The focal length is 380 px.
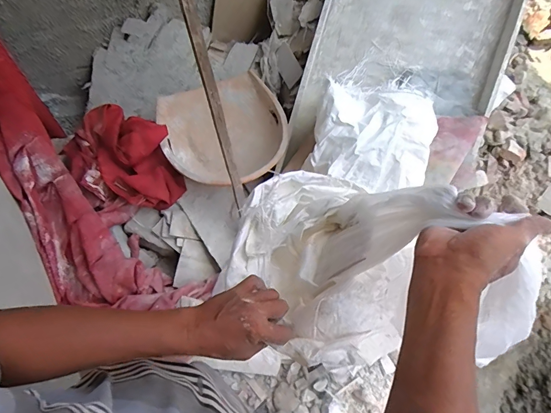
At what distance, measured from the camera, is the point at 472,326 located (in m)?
0.332

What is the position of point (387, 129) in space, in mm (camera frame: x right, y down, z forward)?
(320, -221, 1076)

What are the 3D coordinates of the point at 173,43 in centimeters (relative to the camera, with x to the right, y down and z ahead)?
(-38.6, -61.7, 139.2)

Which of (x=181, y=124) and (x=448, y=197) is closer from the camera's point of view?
(x=448, y=197)

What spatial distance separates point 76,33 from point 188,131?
20.54 inches

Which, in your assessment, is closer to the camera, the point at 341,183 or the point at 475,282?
the point at 475,282

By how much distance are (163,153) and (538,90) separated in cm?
136.1

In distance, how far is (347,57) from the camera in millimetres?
1306

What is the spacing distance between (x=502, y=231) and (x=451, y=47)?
3.808ft

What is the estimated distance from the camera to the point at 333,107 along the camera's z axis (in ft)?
3.517

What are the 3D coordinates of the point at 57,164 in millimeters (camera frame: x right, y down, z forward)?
(-667, -131, 1124)

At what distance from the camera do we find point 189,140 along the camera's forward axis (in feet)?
4.316

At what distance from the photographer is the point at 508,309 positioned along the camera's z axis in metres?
0.398

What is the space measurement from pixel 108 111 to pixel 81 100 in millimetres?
363

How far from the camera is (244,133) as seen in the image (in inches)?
55.50

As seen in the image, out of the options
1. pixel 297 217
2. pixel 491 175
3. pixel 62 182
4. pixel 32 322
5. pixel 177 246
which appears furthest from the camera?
pixel 491 175

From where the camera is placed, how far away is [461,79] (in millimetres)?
1315

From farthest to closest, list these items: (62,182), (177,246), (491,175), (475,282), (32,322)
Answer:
1. (491,175)
2. (177,246)
3. (62,182)
4. (32,322)
5. (475,282)

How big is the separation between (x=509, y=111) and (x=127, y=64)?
1447mm

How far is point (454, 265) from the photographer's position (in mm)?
346

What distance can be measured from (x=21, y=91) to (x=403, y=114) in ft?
3.547

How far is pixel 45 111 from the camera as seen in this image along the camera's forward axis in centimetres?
124.5

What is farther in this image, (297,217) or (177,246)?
(177,246)
